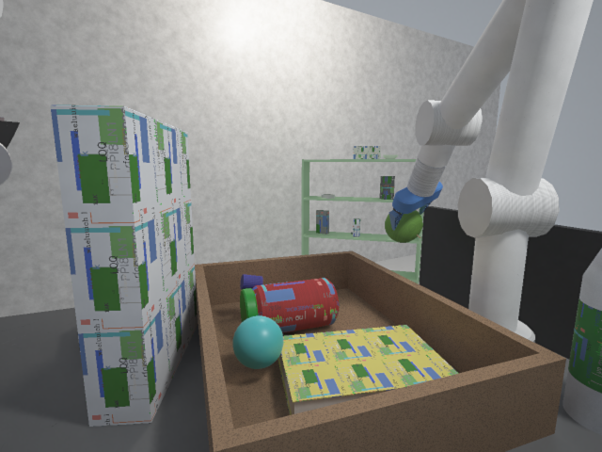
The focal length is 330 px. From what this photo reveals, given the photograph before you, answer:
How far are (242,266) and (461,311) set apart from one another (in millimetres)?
350

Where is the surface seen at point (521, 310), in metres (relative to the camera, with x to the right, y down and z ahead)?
(0.413, 0.158, 0.622)

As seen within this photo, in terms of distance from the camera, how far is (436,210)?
0.80 m

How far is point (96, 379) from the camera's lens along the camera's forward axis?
0.990ft

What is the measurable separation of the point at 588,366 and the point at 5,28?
2886 millimetres

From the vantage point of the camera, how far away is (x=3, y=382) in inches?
14.66

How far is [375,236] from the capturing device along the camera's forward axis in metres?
2.39

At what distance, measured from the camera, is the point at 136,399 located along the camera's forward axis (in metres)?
0.31

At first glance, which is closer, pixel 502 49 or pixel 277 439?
pixel 277 439

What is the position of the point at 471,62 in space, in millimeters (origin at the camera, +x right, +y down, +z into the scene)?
(226, -216, 440)

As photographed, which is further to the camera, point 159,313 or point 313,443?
point 159,313

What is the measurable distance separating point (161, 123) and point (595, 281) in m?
0.45

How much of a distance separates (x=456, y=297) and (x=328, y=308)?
435mm

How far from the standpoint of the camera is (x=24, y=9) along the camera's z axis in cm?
197.6

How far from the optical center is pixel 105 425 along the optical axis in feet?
1.02

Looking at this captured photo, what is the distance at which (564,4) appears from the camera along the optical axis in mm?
312

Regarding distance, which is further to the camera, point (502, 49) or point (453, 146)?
point (453, 146)
